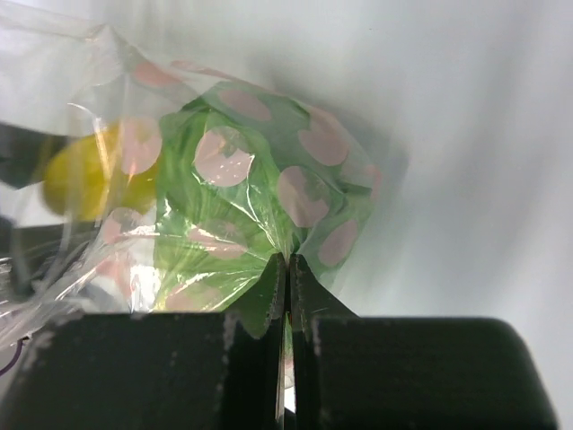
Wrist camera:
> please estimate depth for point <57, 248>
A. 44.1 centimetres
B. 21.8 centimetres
B
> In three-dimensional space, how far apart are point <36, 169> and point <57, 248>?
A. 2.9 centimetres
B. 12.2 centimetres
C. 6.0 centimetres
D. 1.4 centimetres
C
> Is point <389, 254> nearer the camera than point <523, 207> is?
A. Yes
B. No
B
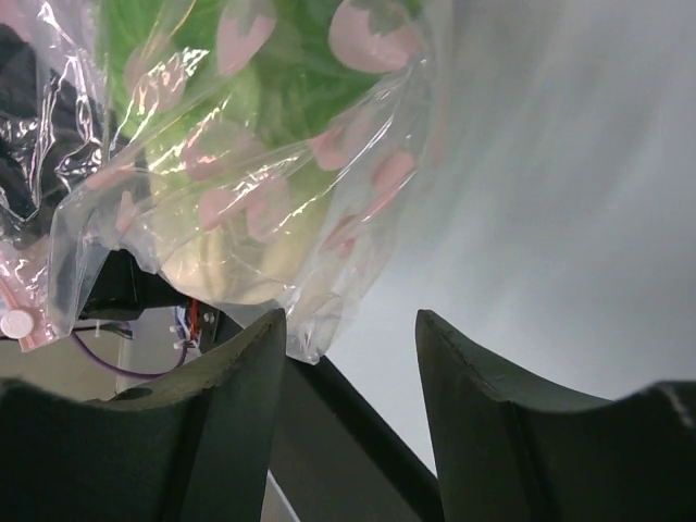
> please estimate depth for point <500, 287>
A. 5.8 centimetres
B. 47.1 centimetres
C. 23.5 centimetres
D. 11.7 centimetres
C
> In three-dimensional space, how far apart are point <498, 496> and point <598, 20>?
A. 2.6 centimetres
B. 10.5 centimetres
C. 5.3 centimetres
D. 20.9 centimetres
D
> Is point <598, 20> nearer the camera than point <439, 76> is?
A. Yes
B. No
A
